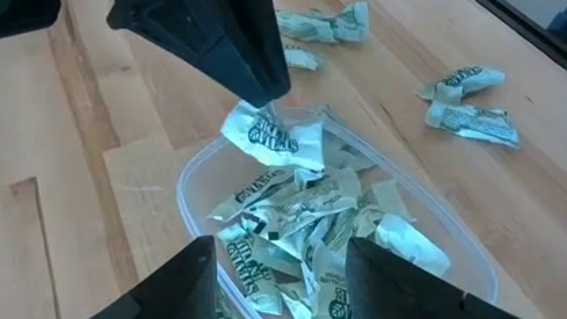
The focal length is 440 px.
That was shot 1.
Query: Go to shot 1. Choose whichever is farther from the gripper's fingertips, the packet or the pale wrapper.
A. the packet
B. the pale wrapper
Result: B
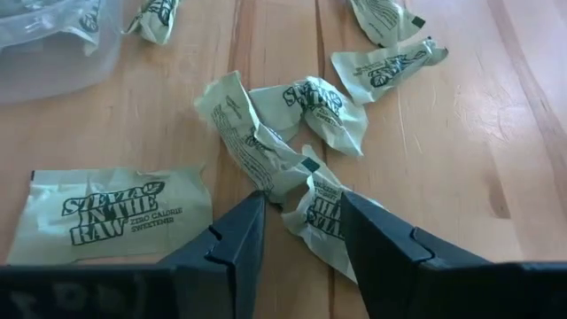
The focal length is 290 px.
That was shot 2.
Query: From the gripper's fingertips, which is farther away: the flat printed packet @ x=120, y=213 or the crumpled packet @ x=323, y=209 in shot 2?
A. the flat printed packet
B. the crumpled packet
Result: A
